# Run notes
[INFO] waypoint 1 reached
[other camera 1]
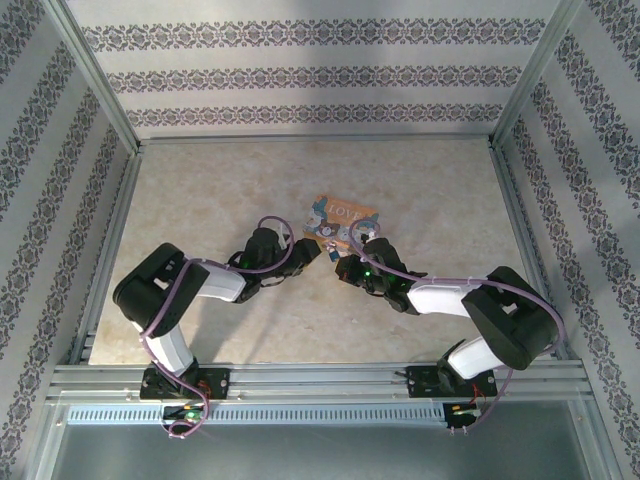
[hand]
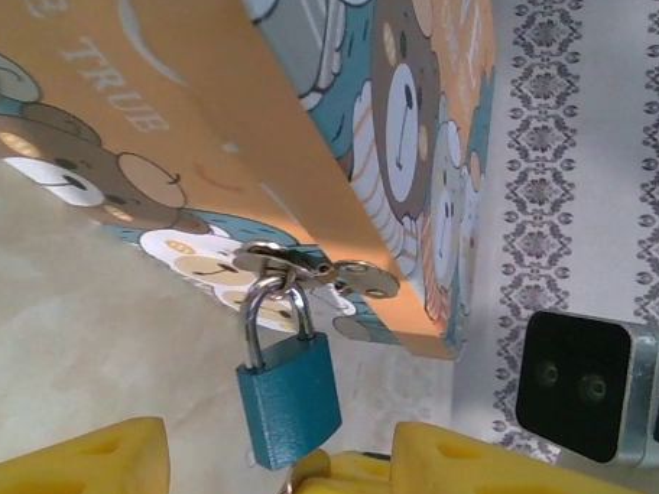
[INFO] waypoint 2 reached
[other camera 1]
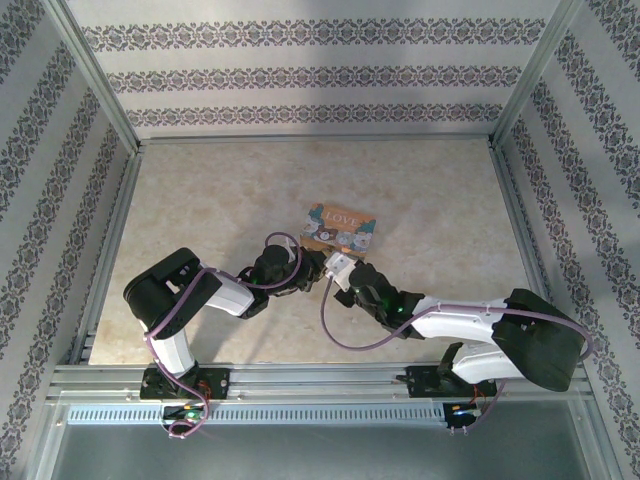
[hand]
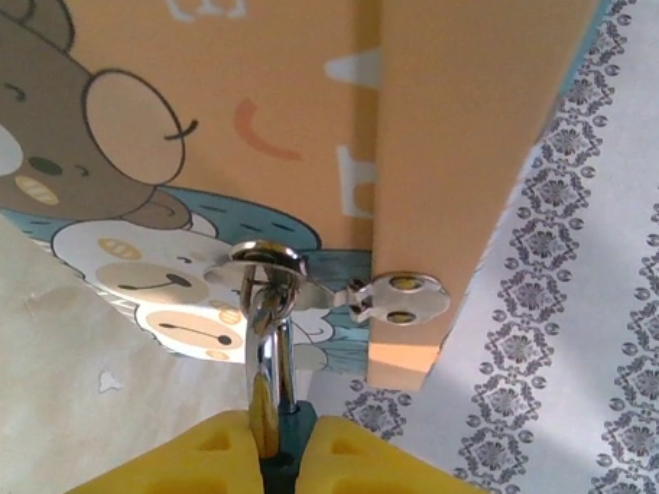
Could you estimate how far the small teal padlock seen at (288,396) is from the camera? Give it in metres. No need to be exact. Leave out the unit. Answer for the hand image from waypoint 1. 0.13
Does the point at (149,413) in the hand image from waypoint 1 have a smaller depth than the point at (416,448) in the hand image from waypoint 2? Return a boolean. True
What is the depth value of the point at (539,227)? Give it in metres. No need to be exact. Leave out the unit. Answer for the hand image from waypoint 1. 0.66
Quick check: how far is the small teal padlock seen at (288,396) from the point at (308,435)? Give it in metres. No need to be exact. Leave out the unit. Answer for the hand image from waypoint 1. 0.01
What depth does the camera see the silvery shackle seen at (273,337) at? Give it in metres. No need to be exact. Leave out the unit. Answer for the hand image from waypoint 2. 0.08
